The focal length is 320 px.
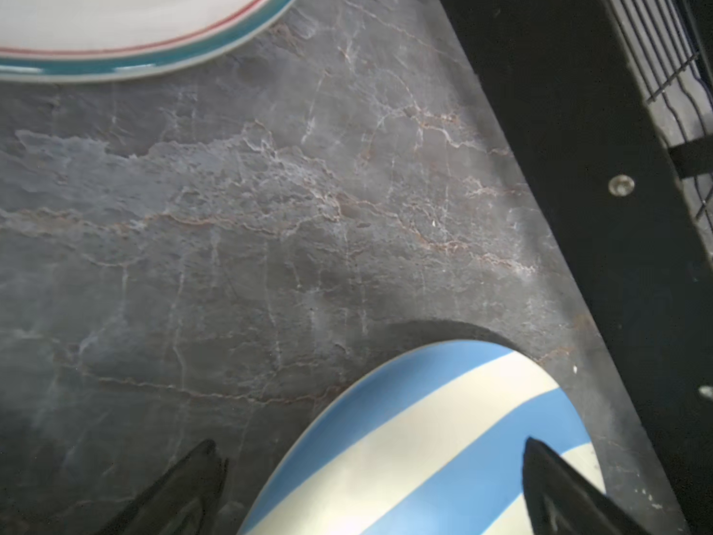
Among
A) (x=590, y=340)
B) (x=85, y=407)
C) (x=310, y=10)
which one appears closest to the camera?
(x=85, y=407)

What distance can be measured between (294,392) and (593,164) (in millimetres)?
141

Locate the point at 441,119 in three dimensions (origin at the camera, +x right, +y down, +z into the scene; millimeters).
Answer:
(44, -70, 163)

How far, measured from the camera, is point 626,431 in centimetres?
19.8

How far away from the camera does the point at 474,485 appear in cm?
14.1

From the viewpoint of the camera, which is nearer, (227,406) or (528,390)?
(227,406)

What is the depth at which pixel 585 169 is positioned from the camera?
12.7cm

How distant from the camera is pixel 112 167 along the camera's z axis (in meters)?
0.104

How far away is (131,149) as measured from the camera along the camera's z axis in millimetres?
106

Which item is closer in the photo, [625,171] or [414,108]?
[625,171]

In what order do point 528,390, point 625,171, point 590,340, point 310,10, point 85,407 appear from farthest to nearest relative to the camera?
point 590,340
point 528,390
point 310,10
point 625,171
point 85,407

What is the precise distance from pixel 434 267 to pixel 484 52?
0.089 m

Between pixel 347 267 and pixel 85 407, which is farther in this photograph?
pixel 347 267

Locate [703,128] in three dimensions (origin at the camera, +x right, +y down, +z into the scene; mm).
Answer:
(283, -106, 249)

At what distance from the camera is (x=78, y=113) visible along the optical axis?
0.102 metres

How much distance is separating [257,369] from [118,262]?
5.2 cm

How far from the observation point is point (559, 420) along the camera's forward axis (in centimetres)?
16.4

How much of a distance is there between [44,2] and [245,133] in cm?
5.7

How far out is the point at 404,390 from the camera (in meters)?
0.132

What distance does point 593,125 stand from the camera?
11.8cm

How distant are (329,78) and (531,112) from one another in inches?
3.39

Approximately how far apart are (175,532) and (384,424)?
7.3 centimetres

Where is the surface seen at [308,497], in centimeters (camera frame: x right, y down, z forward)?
(-1.6, 7.2, 10.9)
